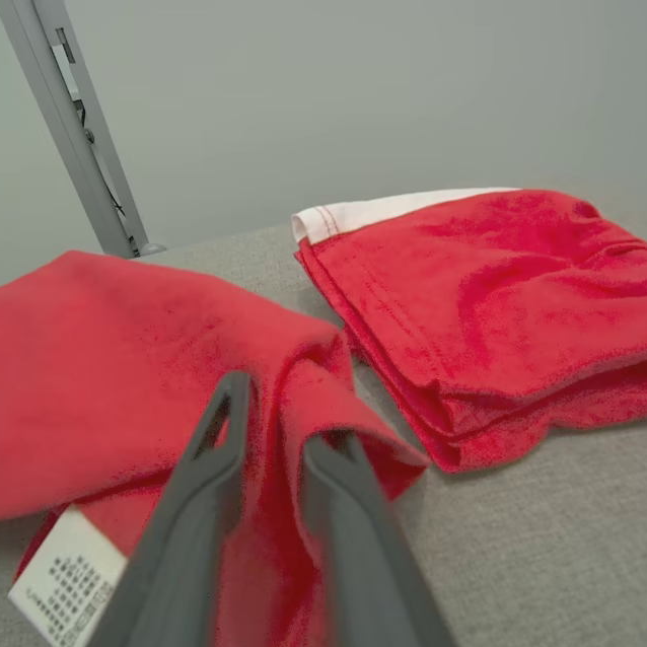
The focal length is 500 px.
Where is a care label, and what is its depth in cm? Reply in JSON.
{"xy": [61, 591], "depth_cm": 12.3}
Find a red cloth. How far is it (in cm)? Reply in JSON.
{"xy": [529, 326], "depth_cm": 19.1}
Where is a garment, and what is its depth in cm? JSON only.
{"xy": [16, 414], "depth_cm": 15.5}
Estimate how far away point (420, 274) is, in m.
0.221
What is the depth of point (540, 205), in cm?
25.6
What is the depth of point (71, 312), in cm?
18.7
